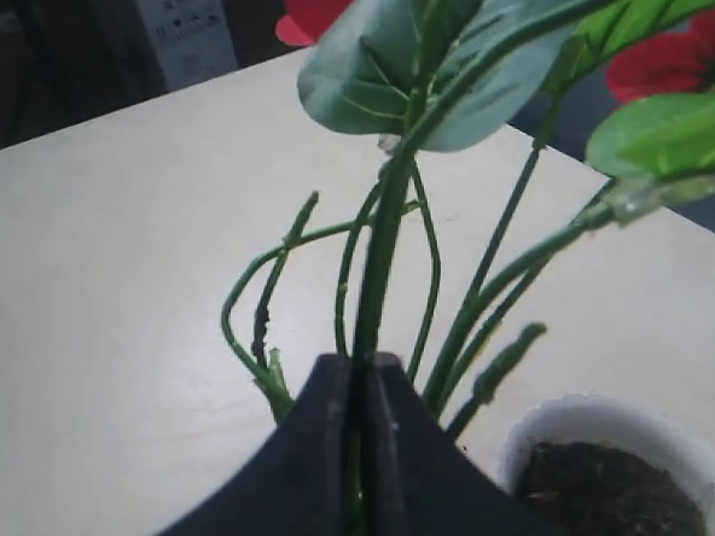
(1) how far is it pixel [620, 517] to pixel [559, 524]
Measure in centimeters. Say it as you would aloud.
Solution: Three centimetres.
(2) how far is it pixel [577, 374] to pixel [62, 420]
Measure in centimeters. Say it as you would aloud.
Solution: Thirty-eight centimetres.
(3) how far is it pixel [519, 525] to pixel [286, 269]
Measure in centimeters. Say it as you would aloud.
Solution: Forty-nine centimetres.
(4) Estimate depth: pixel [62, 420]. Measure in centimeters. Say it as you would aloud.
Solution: Forty-five centimetres.
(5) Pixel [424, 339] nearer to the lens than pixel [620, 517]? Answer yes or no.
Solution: No.
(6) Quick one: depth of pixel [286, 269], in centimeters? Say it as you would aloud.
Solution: Fifty-five centimetres.
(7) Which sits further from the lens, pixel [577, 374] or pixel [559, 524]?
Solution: Pixel [577, 374].
